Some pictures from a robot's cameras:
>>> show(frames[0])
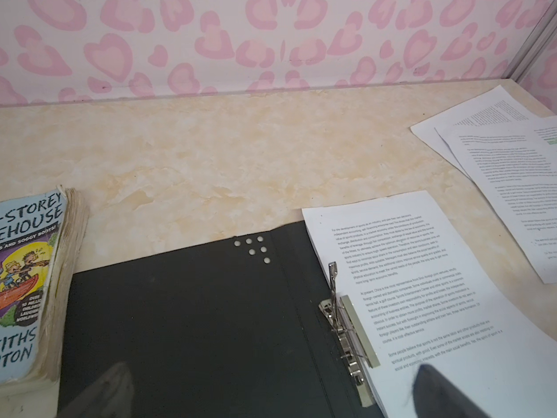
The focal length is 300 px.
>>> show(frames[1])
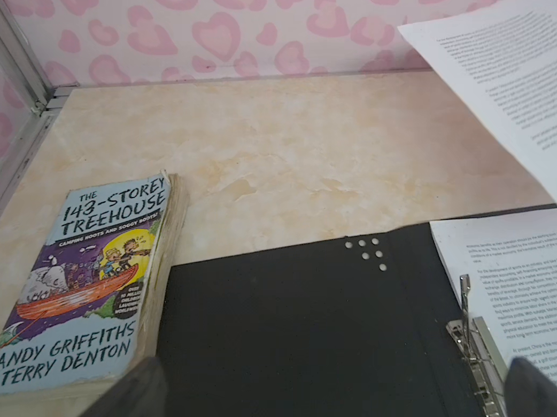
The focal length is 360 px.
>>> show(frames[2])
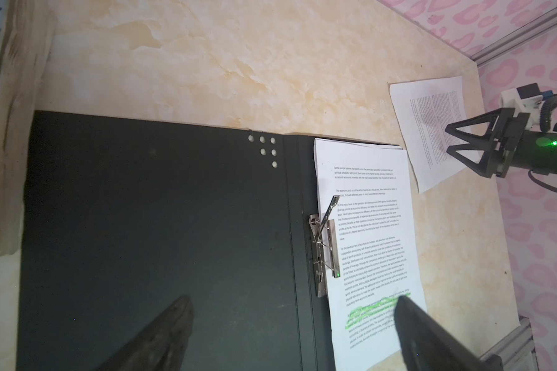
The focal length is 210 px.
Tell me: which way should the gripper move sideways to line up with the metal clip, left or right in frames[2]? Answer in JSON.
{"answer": "right"}

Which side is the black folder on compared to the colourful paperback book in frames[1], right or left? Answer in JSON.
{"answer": "right"}

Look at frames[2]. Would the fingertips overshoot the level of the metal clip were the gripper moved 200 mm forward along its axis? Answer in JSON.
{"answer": true}

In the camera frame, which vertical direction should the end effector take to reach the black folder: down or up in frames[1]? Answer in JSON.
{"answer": "down"}

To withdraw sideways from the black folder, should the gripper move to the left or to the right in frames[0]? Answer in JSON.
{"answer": "right"}

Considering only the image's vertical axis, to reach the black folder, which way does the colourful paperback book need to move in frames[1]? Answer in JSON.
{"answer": "down"}

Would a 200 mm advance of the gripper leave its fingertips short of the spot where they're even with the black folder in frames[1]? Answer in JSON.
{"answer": false}

